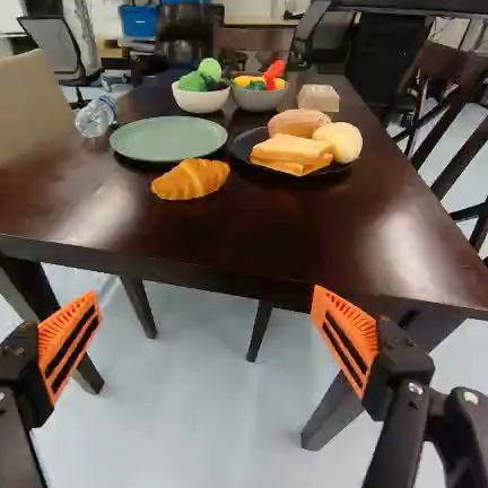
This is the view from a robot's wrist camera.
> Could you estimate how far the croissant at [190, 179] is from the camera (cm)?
Roughly 42.1 cm from the viewpoint.
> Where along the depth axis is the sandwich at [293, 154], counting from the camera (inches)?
I'd estimate 17.7 in.
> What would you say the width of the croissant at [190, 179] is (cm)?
The croissant at [190, 179]: about 6.5 cm.
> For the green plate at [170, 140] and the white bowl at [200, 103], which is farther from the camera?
The white bowl is deeper.
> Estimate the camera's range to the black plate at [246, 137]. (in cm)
Somewhere near 60.6 cm.
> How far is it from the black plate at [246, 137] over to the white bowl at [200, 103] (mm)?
Around 209 mm, point to point.
